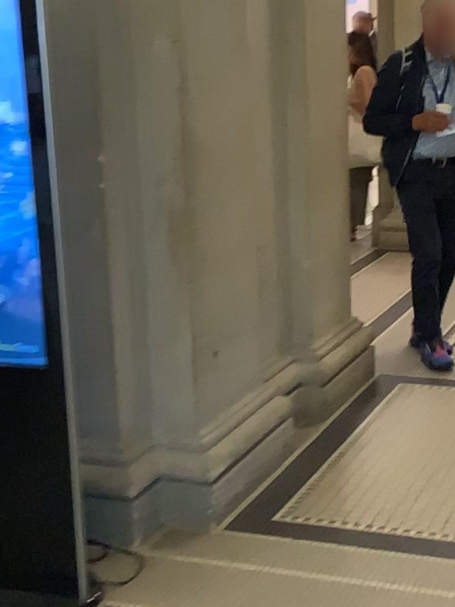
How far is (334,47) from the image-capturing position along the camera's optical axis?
4.55 m

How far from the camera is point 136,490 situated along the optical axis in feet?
11.3

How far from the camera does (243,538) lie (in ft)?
11.3

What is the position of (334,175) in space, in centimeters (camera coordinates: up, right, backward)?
(54, 45, -478)

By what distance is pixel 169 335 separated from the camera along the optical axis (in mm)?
3481

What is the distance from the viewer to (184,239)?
137 inches

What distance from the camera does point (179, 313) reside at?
3487 millimetres

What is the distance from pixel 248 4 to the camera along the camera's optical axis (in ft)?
13.8

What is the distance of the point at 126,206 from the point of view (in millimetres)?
3393

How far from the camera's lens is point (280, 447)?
408 cm
